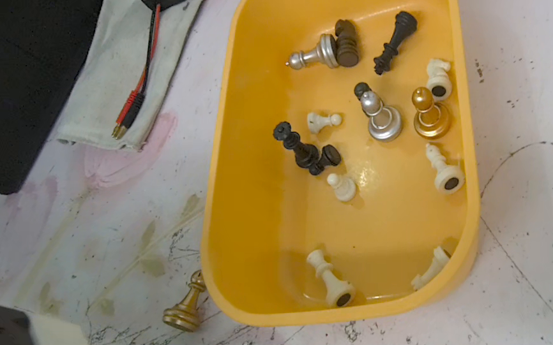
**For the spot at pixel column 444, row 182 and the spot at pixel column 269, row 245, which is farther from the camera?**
spot at pixel column 269, row 245

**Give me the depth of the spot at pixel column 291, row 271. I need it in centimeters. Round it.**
30

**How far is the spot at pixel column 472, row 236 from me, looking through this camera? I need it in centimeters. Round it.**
18

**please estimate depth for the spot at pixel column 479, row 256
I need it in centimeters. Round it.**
24

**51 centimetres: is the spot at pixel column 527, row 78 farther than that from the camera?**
No

